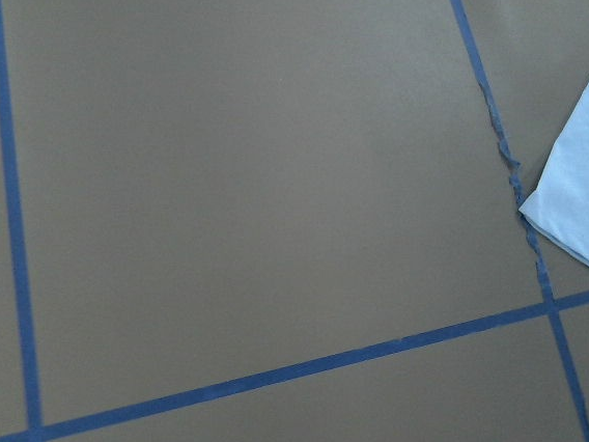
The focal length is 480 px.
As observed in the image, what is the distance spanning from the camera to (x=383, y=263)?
1.283 feet

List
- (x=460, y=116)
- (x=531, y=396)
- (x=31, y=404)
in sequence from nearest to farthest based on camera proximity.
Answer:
(x=31, y=404), (x=531, y=396), (x=460, y=116)

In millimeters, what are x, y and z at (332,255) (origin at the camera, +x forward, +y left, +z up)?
(387, -30, -28)

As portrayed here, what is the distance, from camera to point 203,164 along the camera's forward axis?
15.33 inches

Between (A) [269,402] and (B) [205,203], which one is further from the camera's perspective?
(B) [205,203]

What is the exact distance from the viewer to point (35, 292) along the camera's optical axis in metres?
0.35

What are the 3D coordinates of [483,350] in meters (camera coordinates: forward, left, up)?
(0.386, -0.152, -0.104)

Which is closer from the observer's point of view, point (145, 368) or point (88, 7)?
point (145, 368)

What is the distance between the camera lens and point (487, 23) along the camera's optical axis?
1.487 ft

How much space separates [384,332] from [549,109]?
258 millimetres

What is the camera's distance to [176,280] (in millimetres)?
368

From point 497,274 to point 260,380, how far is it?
0.695 ft

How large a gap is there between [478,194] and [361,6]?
199 mm

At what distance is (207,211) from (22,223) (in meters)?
0.14

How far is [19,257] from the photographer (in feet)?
1.17

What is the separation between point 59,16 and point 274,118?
0.649ft

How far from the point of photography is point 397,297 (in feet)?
1.27

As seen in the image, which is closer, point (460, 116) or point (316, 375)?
point (316, 375)

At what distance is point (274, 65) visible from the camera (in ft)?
1.36

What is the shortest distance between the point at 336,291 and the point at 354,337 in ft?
0.13

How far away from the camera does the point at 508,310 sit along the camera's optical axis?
396 mm

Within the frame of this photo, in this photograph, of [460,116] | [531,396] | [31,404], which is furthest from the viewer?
[460,116]

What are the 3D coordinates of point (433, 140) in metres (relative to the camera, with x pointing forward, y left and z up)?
(0.420, -0.121, 0.070)
